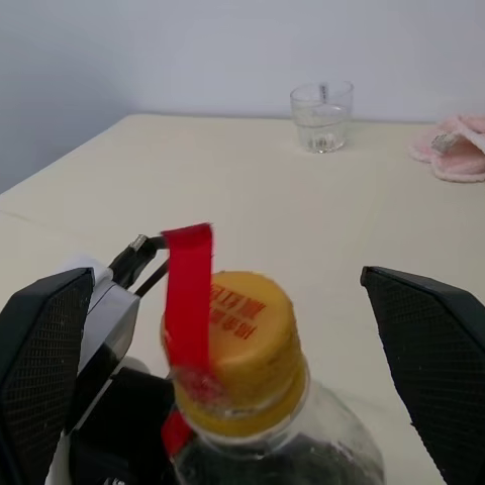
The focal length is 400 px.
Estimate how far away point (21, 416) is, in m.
0.06
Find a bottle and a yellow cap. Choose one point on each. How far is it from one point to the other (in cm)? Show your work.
Bottle: pixel (252, 421), depth ≈ 8.4 cm
Yellow cap: pixel (255, 346), depth ≈ 8.0 cm
Gap across the image ≈ 1.7 cm
Depth gap = 8.4 − 8.0 = 0.4 cm
Distance = √(gap across the image² + depth gap²) = √(1.7² + 0.4²) = 1.7 cm
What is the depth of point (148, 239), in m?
0.16
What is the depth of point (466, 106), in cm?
53.8
